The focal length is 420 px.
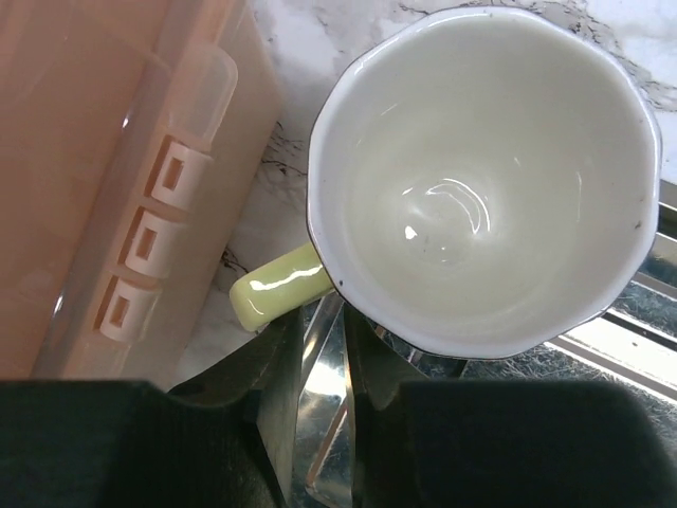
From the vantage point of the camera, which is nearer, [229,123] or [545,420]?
[545,420]

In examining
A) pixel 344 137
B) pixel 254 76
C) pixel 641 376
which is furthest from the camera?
pixel 641 376

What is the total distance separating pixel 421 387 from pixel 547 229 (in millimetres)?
95

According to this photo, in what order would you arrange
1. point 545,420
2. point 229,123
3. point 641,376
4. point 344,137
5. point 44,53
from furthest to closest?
point 641,376, point 229,123, point 344,137, point 44,53, point 545,420

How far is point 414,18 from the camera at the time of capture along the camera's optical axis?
20.9 centimetres

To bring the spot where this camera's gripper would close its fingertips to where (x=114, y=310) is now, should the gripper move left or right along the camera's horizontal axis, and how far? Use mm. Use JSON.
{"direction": "left", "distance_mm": 54}

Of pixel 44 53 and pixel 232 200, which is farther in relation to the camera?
pixel 232 200

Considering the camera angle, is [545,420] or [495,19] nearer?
[545,420]

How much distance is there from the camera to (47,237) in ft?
0.298

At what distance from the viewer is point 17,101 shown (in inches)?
2.89

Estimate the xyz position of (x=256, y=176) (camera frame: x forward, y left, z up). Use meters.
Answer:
(0.221, 0.046, 0.044)

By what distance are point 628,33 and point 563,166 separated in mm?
146

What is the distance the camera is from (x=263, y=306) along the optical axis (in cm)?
11.4

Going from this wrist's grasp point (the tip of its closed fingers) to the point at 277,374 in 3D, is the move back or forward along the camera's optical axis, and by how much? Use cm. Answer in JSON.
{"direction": "back", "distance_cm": 5.2}

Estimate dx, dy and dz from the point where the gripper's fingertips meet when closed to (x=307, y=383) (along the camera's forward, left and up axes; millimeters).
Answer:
(70, 12, -47)

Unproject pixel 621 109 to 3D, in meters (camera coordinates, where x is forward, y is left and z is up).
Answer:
(0.091, -0.062, 0.033)

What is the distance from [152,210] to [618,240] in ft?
0.375

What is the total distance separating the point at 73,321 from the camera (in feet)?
0.351

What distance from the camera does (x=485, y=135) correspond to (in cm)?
11.9

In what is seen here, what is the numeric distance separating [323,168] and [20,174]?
0.198 feet

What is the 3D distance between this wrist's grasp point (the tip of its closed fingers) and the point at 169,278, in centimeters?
5.4

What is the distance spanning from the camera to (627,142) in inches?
3.65

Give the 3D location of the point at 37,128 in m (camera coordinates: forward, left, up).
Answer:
(0.079, 0.059, 0.025)

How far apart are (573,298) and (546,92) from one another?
50mm

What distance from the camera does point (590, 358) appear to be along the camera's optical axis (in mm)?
201

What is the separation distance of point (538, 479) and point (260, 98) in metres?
0.159

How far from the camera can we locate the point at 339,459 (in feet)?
0.717
